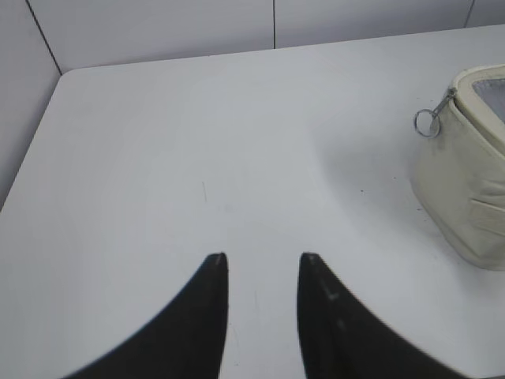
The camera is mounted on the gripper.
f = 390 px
tool tip to the bag seen at x=458, y=178 along axis: 23.6 centimeters
the bag seen at x=458, y=178 lateral offset from jaws: 18.5 centimeters to the right
